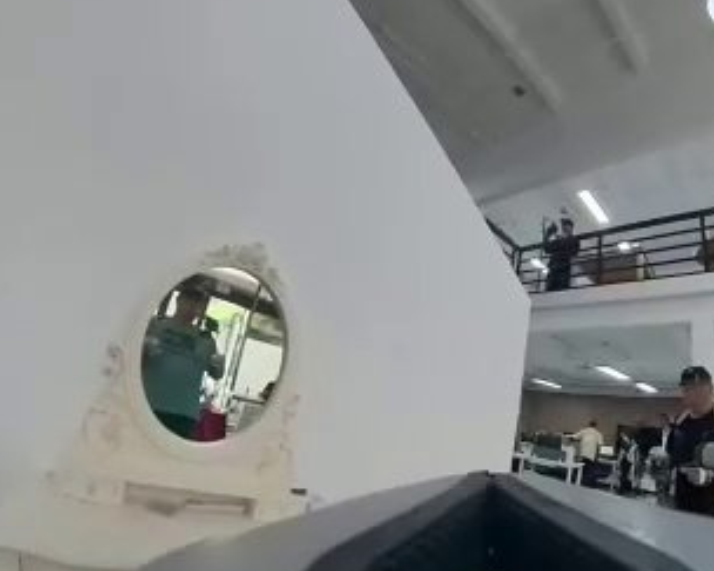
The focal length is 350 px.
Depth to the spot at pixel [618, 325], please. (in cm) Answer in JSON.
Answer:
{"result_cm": 302.4}
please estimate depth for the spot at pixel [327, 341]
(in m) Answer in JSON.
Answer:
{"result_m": 1.388}
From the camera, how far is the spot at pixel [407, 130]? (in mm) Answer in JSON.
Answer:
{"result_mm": 1737}
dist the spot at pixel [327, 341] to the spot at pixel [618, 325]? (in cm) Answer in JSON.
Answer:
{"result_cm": 328.0}
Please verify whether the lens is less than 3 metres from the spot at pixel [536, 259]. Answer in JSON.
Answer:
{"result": false}
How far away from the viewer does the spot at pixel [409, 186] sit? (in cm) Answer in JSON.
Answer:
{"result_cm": 170.6}
